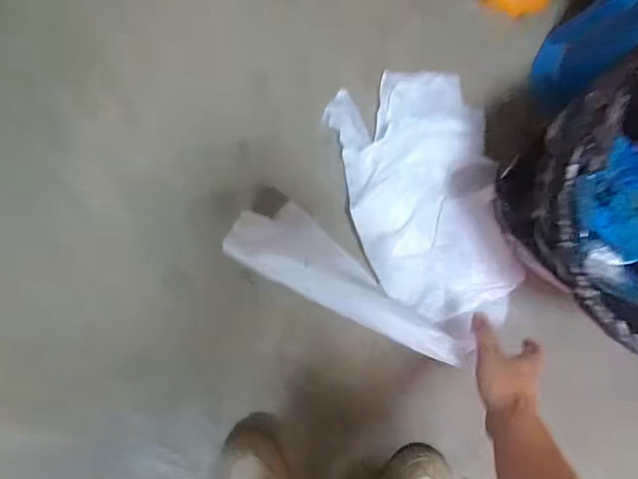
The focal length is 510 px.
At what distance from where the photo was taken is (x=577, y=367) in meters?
0.813

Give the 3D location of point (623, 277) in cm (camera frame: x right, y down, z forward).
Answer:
(35.6, 4.4, 60.6)

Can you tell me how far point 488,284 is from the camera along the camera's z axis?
624 mm

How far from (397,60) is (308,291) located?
313 millimetres

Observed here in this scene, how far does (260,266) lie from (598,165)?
359mm

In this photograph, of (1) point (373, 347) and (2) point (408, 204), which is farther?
(1) point (373, 347)

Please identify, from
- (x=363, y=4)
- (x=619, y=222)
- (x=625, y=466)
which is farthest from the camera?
(x=625, y=466)

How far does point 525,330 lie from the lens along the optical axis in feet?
2.771

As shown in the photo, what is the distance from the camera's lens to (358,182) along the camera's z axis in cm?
63.8

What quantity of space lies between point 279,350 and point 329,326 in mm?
77

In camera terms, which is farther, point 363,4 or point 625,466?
point 625,466

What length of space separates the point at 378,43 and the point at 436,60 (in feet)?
0.251

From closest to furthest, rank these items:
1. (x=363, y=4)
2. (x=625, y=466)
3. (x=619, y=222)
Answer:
(x=619, y=222)
(x=363, y=4)
(x=625, y=466)

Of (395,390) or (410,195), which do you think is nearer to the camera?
(410,195)

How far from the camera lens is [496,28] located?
2.125 feet

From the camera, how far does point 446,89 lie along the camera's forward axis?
0.639m

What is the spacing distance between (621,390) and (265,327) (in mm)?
546

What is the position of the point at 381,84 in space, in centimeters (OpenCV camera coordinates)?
(8.0, -19.8, 65.2)

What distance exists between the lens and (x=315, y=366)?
708mm

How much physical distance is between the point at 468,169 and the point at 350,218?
0.154 metres

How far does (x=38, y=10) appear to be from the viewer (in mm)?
706

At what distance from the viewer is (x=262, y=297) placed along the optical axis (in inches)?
26.74

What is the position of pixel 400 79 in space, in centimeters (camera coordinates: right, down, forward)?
(10.3, -20.2, 64.6)
